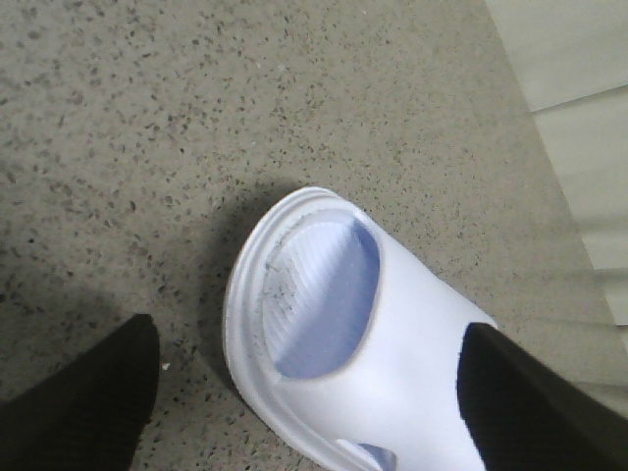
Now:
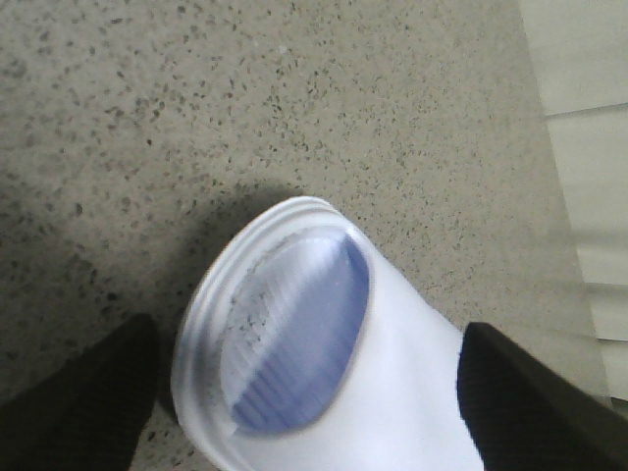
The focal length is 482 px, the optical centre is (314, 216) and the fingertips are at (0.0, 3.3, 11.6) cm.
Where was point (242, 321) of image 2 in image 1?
[275, 290]
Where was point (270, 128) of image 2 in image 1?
[278, 134]
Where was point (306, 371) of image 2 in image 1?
[331, 338]
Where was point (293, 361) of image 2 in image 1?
[320, 330]
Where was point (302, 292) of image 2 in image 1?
[322, 271]
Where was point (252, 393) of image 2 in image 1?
[289, 353]
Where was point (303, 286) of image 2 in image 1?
[322, 265]
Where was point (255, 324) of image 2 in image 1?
[286, 294]
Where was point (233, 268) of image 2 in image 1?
[262, 242]
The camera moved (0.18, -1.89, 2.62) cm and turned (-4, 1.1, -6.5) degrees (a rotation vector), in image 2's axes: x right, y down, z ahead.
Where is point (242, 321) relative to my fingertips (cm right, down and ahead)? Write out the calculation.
Same point in image 1: (275, 290)
Lens distortion: small
Without the rotation = (275, 290) rotated by (4, -1.1, 6.5) degrees = (260, 251)
Disparity in y = 251 - 321 = -70 px
Pixels from centre = 251 - 216 = 35 px
Depth = (focal length × move down - pixels from centre × move ahead) / disparity = (482 × (-1.89) - 35 × 2.62) / (-70) = (-910.98 - 91.7) / (-70) = -1002.68 / (-70) = 14.3 cm
Right of the camera = (x - centre x) × depth / focal length = (242 - 314) × 14.3 / 482 = -2.1 cm
Down from the camera = (y - centre y) × depth / focal length = (321 - 216) × 14.3 / 482 = 3.1 cm
From the fingertips = (right, down, depth) - fingertips = (-2.1, 3.1, 14.3) - (0.0, 3.3, 11.6) = (-2.1, -0.2, 2.7) cm
Between the fingers? no
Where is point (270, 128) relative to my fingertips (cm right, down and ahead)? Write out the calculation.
Same point in image 1: (278, 134)
Lens distortion: small
Without the rotation = (278, 134) rotated by (4, -1.1, 6.5) degrees = (280, 95)
Disparity in y = 95 - 128 = -33 px
Pixels from centre = 95 - 216 = -121 px
Depth = (focal length × move down - pixels from centre × move ahead) / disparity = (482 × (-1.89) - (-121) × 2.62) / (-33) = (-910.98 - (-317.02)) / (-33) = -593.96 / (-33) = 18.0 cm
Right of the camera = (x - centre x) × depth / focal length = (270 - 314) × 18.0 / 482 = -1.6 cm
Down from the camera = (y - centre y) × depth / focal length = (128 - 216) × 18.0 / 482 = -3.3 cm
From the fingertips = (right, down, depth) - fingertips = (-1.6, -3.3, 18.0) - (0.0, 3.3, 11.6) = (-1.6, -6.6, 6.4) cm
Between the fingers? no
